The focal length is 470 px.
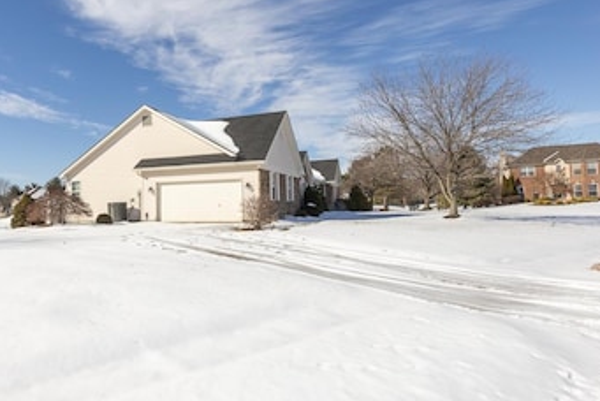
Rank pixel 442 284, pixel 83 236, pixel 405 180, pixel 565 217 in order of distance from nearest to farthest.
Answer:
pixel 442 284 → pixel 83 236 → pixel 565 217 → pixel 405 180

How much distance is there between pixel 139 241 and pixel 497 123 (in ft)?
59.8

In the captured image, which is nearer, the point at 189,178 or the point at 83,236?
the point at 83,236

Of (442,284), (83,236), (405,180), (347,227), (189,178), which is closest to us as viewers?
(442,284)

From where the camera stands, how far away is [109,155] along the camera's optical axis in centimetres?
2626

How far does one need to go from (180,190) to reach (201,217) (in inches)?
75.3

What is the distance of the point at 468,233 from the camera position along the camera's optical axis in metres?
20.2

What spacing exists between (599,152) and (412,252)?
60257mm

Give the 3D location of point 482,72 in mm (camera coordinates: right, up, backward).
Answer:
(8476, 6157, -24451)

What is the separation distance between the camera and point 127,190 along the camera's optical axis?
25.7 meters

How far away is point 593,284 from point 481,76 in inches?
619

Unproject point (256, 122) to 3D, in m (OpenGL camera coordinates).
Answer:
(-2.82, 4.76, -28.50)

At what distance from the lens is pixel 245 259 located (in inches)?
460

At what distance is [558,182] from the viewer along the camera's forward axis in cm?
6451

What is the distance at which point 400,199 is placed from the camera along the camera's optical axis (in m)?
64.6

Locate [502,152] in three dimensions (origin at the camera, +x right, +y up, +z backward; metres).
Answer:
(9.42, 2.37, -24.81)

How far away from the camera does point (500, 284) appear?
1096cm

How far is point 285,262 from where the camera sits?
11.7 metres

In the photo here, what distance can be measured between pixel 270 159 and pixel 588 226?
15.1 meters

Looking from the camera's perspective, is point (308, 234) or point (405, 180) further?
point (405, 180)

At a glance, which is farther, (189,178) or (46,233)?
(189,178)

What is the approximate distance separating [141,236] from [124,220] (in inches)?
411

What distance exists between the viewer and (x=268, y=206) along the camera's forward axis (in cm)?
2018
